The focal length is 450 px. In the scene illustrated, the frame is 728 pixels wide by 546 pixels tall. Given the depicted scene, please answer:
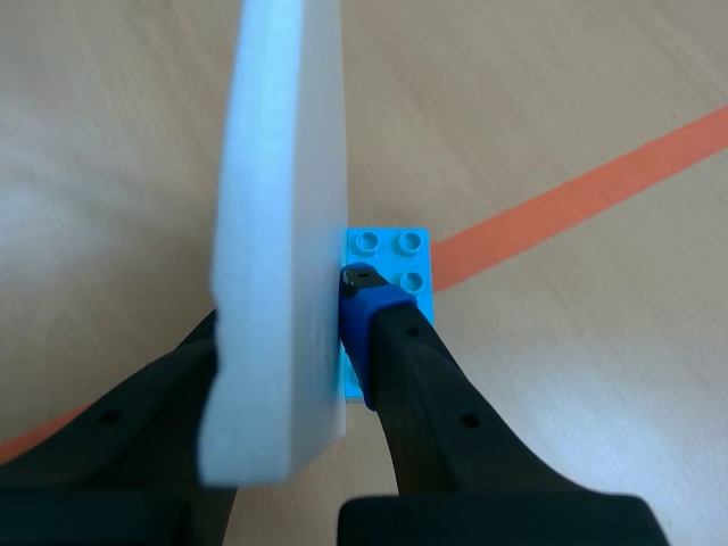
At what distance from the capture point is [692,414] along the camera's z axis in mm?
178

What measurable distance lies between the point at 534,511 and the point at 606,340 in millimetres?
165

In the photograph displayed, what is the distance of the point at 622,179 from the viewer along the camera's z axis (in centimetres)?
21.9

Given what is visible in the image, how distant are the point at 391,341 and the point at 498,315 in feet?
0.370

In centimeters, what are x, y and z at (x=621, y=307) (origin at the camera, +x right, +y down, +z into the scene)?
(11.0, 1.6, 19.4)

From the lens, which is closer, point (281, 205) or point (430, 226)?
point (281, 205)

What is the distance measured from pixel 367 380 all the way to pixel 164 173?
159mm

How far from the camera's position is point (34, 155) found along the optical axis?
21.2 cm

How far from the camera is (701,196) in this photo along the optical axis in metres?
0.216

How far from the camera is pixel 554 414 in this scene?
0.579 feet

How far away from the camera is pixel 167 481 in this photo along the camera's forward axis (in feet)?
0.231

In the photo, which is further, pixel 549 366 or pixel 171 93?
pixel 171 93

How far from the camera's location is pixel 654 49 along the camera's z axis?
25.2 centimetres

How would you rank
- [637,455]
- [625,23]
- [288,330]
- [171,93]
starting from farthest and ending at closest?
[625,23], [171,93], [637,455], [288,330]

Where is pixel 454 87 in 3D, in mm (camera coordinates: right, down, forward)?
(45, -98, 237)

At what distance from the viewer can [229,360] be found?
0.064 meters

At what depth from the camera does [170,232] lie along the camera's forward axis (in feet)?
0.654

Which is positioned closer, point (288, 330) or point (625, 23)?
point (288, 330)

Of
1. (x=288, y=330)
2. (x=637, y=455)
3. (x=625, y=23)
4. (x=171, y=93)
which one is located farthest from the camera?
(x=625, y=23)

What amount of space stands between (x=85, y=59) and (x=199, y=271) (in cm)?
14.5

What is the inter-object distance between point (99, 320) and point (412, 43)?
8.31 inches

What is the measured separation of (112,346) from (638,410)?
0.216 m

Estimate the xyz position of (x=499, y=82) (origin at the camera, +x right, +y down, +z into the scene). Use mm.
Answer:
(70, -102, 239)
